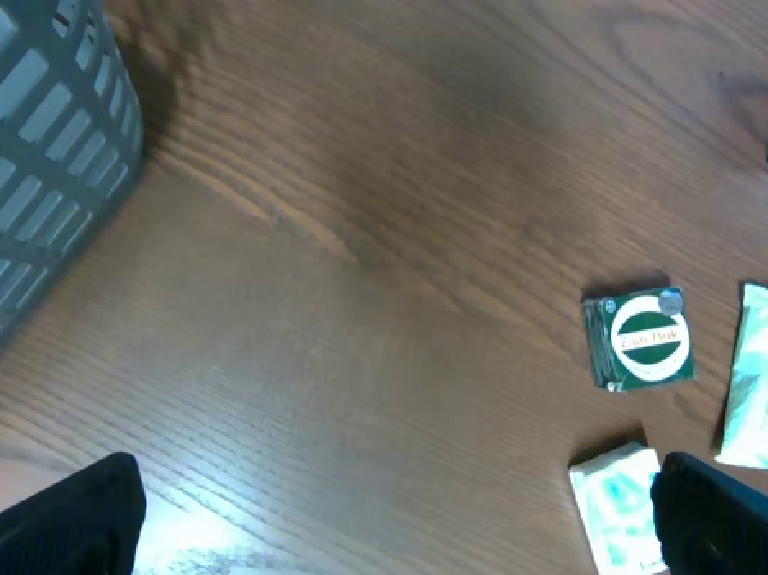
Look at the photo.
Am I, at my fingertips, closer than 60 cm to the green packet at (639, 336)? Yes.
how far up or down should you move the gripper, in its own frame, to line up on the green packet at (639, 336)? Down by 0.103 m.
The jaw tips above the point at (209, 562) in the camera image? Yes.
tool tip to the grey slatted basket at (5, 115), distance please 0.187 m.
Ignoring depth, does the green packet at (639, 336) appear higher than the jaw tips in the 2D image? Yes.
